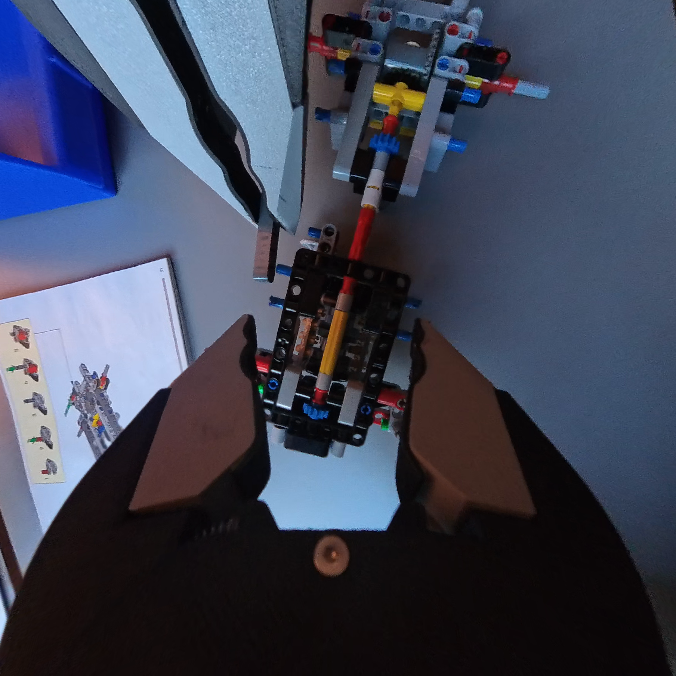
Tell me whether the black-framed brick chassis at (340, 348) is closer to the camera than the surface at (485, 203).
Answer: Yes.
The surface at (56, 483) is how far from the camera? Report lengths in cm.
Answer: ~26.2 cm.
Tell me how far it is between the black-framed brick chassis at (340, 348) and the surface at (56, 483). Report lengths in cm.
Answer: ~30.3 cm.
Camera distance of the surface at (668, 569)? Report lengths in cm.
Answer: ~16.8 cm.
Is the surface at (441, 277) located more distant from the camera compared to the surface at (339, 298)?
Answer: Yes.
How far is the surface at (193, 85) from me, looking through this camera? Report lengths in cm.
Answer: ~10.4 cm.
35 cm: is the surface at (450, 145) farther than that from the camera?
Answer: No.
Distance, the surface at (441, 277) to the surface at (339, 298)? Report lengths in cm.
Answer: ~7.6 cm.
